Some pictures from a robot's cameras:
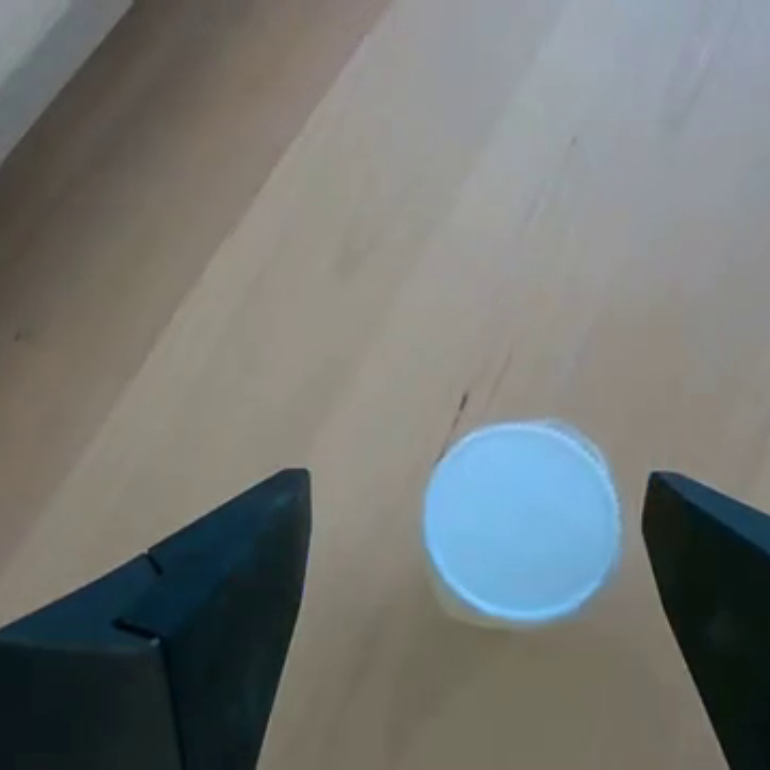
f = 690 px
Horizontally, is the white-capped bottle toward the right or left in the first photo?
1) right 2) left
1
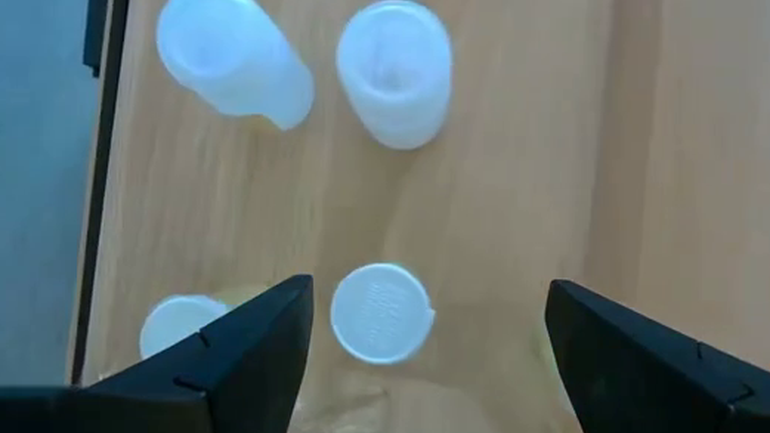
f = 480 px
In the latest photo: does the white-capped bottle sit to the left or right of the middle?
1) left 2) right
1
